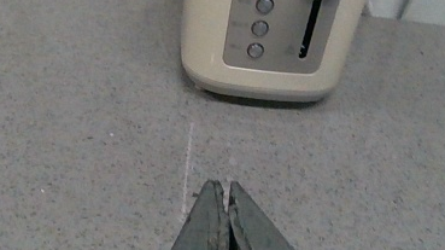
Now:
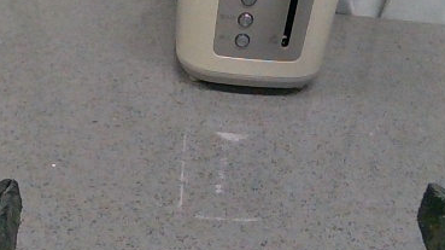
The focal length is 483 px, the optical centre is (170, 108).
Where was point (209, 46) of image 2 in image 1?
[218, 55]
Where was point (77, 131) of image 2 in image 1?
[70, 148]
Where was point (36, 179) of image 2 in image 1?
[23, 207]
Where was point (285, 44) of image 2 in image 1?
[302, 55]
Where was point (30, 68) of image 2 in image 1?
[21, 72]
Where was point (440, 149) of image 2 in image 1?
out of view
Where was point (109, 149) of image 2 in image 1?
[105, 171]
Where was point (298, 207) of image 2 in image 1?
[315, 246]
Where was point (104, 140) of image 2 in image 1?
[99, 161]
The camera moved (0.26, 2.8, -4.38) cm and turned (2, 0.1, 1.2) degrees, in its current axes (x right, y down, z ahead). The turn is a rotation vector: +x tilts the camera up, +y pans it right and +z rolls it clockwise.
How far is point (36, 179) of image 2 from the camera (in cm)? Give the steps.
Match in image 1: (23, 207)
Lens distortion: small
With the camera's turn undone = (23, 207) rotated by (-2, -0.1, -1.2) degrees = (23, 228)
Parallax in y = 228 - 179 = 49 px
Pixels from centre = 228 - 108 = 120 px
Depth = (focal length * move down - pixels from centre * move ahead) / parallax = (483 * 2.8 - 120 * (-4.38)) / 49 = (1352.4 - (-525.6)) / 49 = 1878 / 49 = 38.3 cm
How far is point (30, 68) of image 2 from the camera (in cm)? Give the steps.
Match in image 1: (21, 72)
Lens distortion: small
With the camera's turn undone = (21, 72) rotated by (-2, -0.1, -1.2) degrees = (20, 92)
Parallax in y = 92 - 68 = 24 px
Pixels from centre = 92 - 108 = -16 px
Depth = (focal length * move down - pixels from centre * move ahead) / parallax = (483 * 2.8 - (-16) * (-4.38)) / 24 = (1352.4 - 70.08) / 24 = 1282.32 / 24 = 53.4 cm
